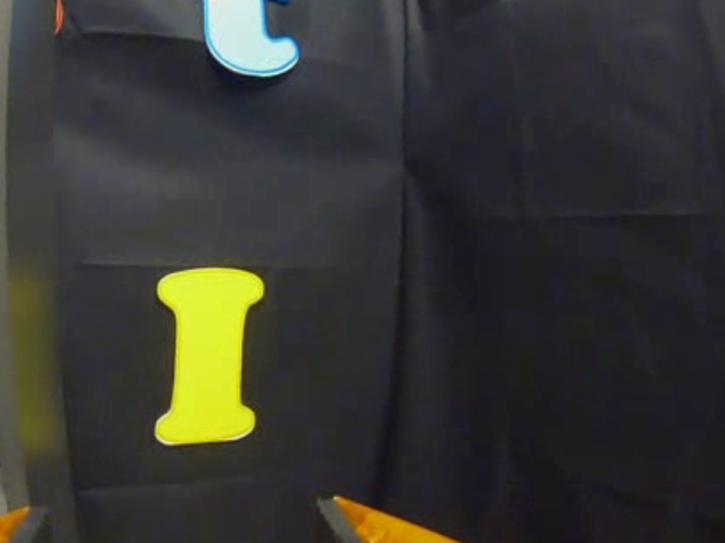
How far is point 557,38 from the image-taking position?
684 millimetres

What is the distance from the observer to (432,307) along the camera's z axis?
904mm

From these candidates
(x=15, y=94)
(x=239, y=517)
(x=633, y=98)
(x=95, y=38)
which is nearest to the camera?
(x=15, y=94)

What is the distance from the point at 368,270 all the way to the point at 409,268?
0.234 feet

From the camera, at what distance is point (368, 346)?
928mm

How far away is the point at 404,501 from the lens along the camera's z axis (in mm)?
920

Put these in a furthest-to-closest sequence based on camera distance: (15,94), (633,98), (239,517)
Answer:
(239,517) → (633,98) → (15,94)

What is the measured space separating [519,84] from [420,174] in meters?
0.252

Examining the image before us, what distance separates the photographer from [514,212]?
770 millimetres

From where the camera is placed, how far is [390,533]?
12.2cm

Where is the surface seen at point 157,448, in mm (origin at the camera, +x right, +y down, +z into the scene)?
(-277, 291, 731)

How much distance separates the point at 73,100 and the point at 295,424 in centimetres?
64.4

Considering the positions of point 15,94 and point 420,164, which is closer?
point 15,94

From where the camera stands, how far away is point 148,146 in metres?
0.717

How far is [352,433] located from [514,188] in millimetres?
510

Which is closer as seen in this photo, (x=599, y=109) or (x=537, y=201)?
(x=599, y=109)

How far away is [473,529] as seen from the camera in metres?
0.786

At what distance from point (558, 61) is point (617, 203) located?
0.228 m

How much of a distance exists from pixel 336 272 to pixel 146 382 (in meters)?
0.347

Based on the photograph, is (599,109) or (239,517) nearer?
(599,109)

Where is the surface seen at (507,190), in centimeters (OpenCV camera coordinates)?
(21.0, -12.3, 77.7)

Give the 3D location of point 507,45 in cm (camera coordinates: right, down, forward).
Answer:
(23.9, -36.3, 76.0)

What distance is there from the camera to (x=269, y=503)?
0.845m
